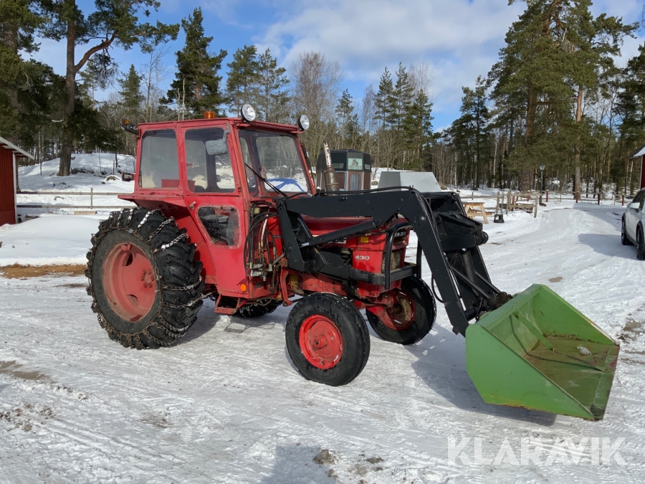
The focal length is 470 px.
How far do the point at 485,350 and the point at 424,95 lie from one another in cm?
4778

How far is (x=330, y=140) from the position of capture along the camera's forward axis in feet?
115

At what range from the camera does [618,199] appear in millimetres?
36688

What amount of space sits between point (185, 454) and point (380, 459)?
122cm

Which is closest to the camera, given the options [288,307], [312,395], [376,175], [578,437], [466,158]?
[578,437]

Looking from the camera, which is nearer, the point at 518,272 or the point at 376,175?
the point at 518,272

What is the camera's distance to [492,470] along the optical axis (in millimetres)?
2826

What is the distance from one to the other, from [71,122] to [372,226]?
1089 inches

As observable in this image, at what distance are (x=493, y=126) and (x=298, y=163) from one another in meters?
45.7

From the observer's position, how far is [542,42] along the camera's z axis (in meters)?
30.2

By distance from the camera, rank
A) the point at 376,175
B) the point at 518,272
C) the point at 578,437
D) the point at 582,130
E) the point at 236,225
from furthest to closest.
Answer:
the point at 376,175 → the point at 582,130 → the point at 518,272 → the point at 236,225 → the point at 578,437

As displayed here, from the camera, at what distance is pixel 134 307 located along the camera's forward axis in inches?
205

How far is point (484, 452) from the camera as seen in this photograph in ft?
9.86

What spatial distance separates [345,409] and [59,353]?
9.68ft

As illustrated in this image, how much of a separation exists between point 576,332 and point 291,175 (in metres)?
3.07

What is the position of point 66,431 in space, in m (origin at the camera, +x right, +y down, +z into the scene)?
(-1.75, 1.29, 3.24)

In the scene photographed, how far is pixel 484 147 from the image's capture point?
187 ft

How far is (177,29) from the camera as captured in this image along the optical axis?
26.4 metres

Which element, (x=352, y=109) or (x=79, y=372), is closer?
(x=79, y=372)

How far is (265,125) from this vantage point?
188 inches

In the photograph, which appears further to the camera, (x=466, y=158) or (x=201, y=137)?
(x=466, y=158)

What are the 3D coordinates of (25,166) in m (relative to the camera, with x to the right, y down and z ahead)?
(-25.23, -6.39, 40.28)

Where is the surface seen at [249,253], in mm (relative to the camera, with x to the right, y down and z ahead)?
(-693, 108, 4473)
